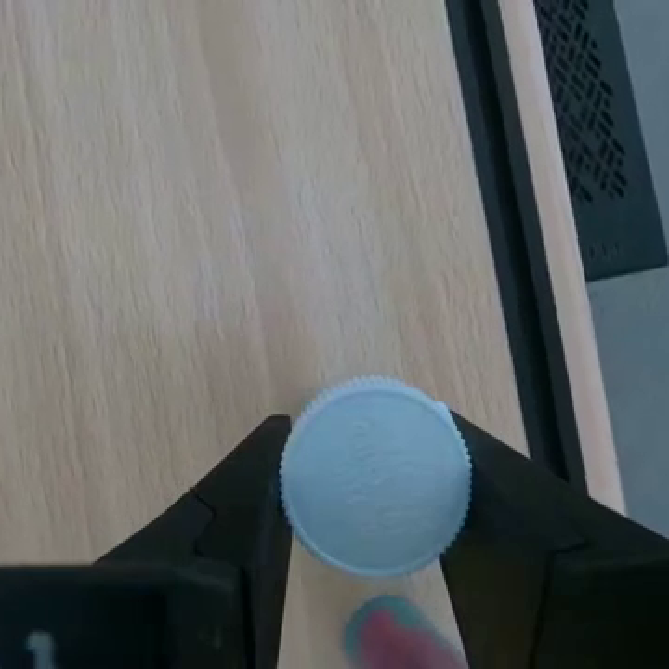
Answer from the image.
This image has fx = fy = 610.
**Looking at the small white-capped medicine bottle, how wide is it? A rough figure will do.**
26 mm

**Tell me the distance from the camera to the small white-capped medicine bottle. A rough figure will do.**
82 mm

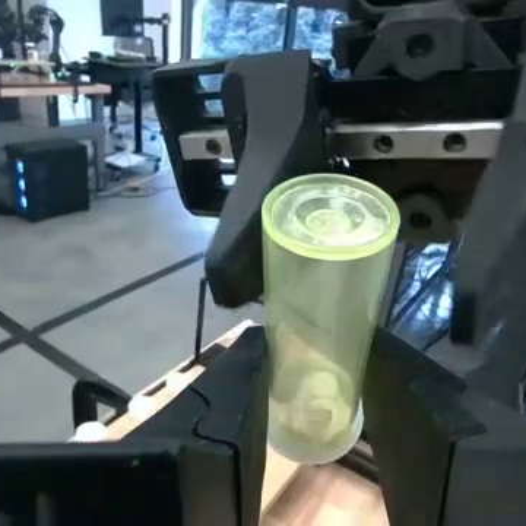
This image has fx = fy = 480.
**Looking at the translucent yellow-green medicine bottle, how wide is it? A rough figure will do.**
21 mm

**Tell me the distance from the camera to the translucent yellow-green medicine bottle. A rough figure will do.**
82 mm

